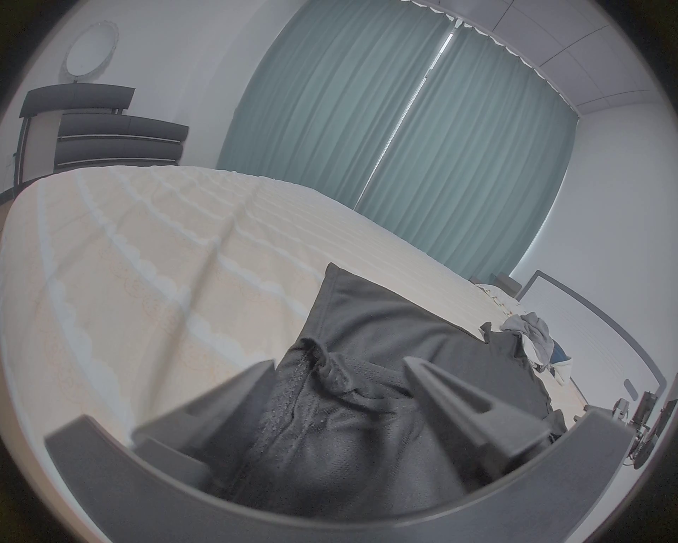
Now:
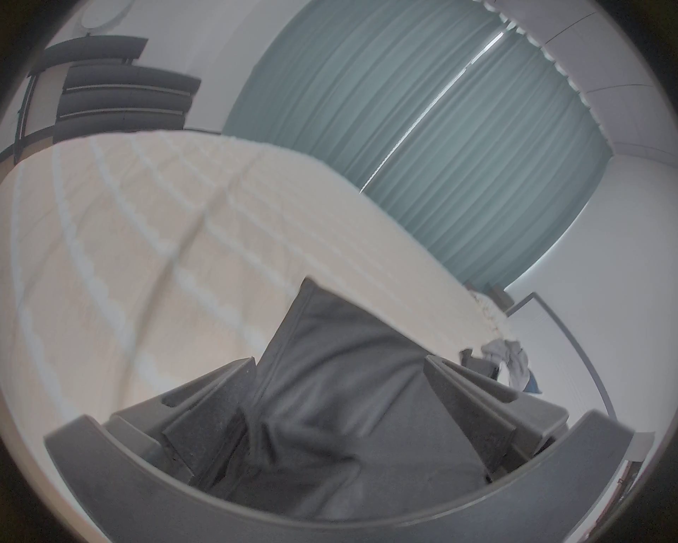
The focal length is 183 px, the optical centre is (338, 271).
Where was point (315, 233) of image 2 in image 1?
[326, 237]
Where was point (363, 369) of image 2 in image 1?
[397, 331]
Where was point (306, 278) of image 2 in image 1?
[330, 264]
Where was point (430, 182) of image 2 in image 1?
[416, 189]
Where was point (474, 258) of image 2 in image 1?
[473, 253]
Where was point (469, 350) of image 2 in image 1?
[489, 324]
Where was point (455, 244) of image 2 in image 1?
[452, 243]
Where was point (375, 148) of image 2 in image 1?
[359, 168]
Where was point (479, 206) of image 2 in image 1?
[466, 202]
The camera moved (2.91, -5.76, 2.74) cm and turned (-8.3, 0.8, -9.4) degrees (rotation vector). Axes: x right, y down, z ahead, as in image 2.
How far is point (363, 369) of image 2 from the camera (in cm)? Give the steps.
Same point in image 1: (397, 331)
Lens distortion: too large to triangulate
Depth by eye ≈ 19.0 cm
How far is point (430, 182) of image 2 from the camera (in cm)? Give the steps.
Same point in image 1: (416, 189)
Lens distortion: too large to triangulate
Depth by eye ≈ 128.2 cm
